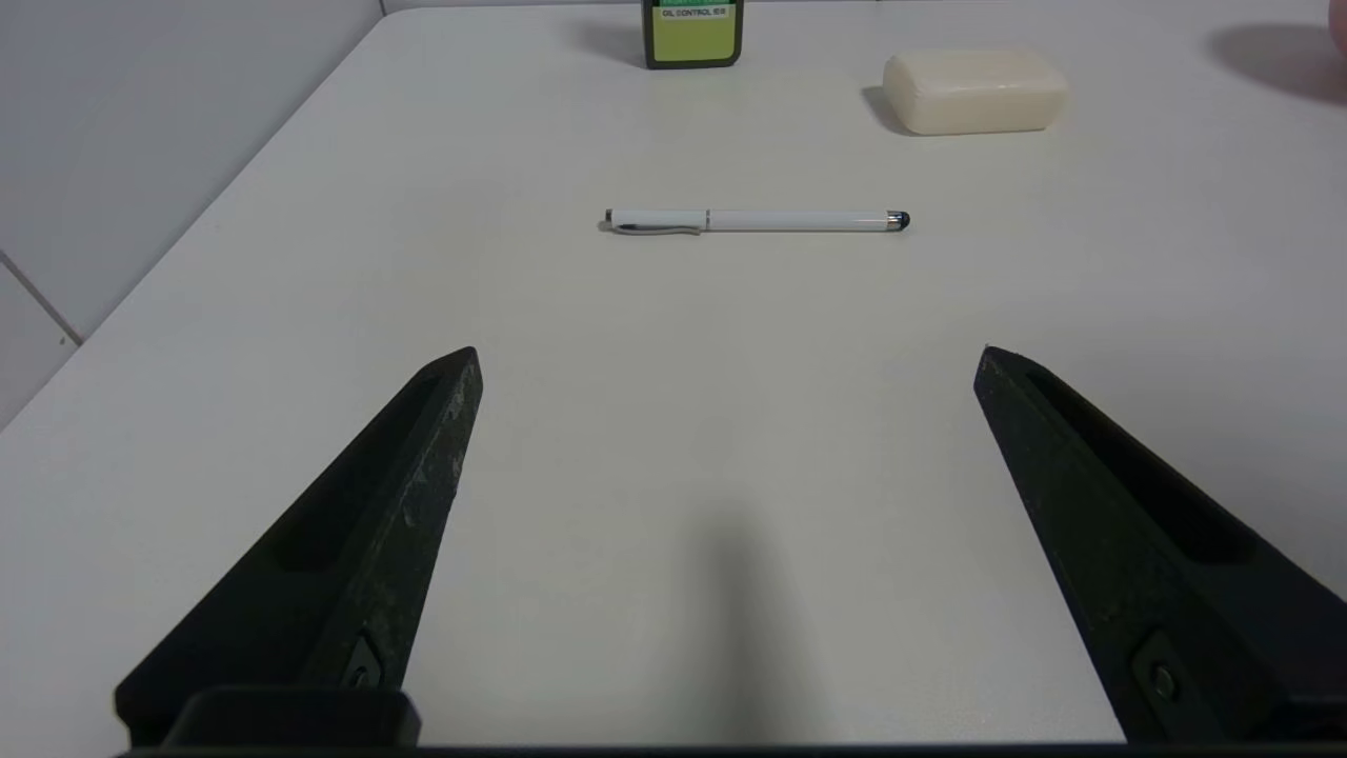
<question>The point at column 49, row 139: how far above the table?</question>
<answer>6.1 centimeters</answer>
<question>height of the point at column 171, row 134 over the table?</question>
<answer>3.4 centimeters</answer>
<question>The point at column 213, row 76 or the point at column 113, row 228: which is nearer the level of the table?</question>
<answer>the point at column 113, row 228</answer>
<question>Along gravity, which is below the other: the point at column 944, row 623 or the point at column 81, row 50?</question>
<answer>the point at column 944, row 623</answer>
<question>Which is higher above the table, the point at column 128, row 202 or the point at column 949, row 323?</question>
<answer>the point at column 128, row 202</answer>
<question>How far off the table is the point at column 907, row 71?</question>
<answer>2.8 centimeters</answer>
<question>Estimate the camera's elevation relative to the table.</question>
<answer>17.6 centimeters</answer>
